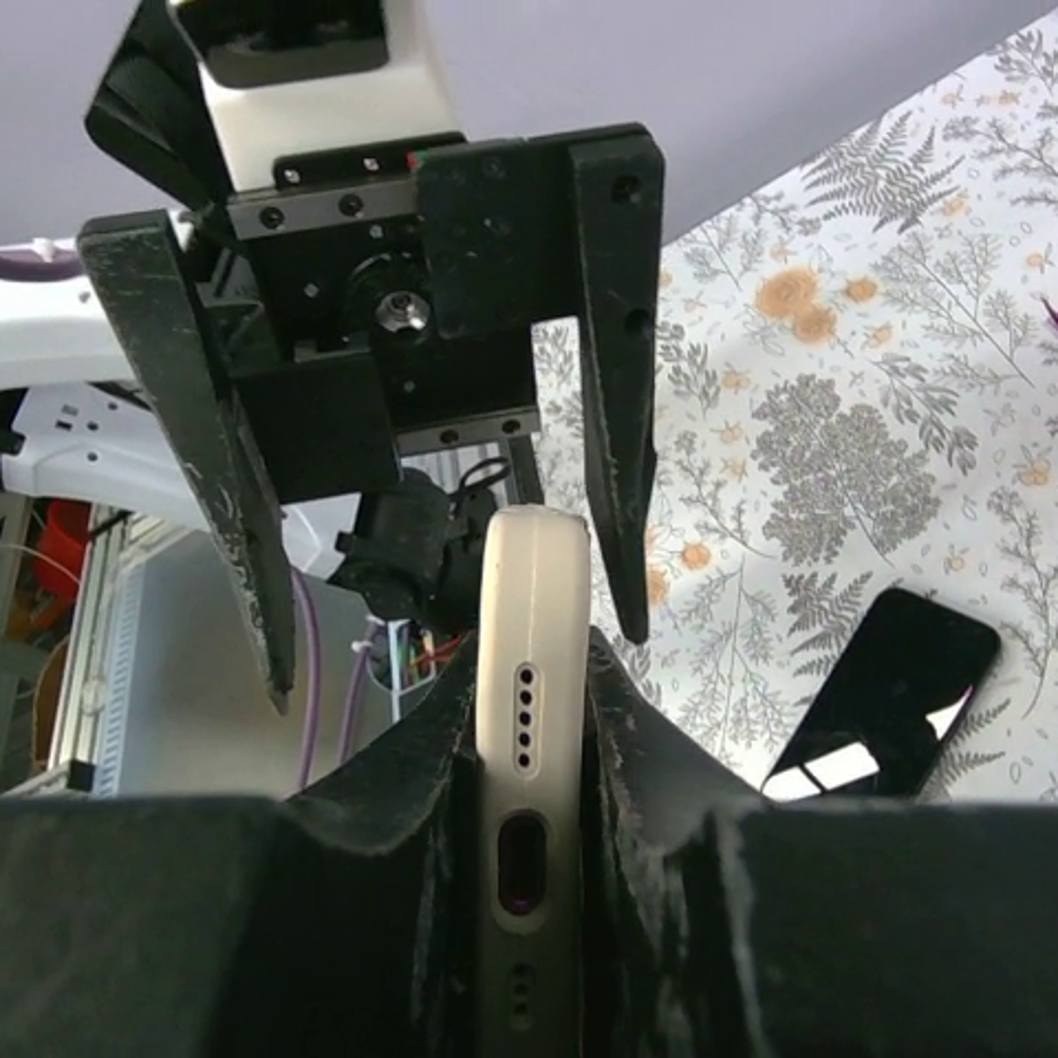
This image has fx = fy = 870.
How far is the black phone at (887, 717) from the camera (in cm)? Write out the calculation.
Real size ≈ 6.8 cm
Endpoints: (827, 680), (940, 749)
Apparent size = √((940 − 827)² + (749 − 680)²) = 132 px
Distance from the camera = focal length × real size / apparent size = 870 × 6.8 / 132 = 44.8 cm
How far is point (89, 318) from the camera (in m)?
0.36
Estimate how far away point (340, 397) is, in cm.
24.8
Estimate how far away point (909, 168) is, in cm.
62.3
